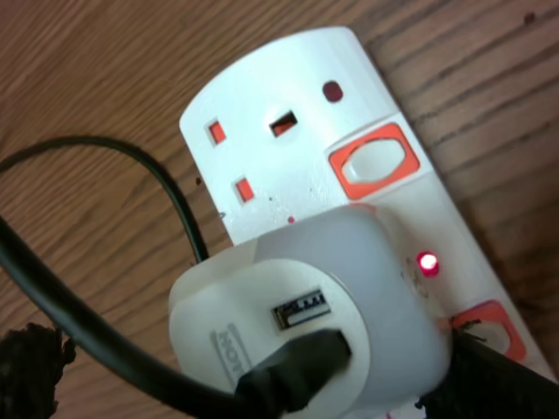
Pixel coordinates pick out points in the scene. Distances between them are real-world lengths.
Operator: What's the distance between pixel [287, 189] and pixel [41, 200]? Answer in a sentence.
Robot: It's about 0.168 m.
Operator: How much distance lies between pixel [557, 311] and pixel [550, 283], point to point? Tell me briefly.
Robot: Just about 0.008 m.
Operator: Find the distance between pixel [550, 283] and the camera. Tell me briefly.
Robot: 0.115 m from the camera.
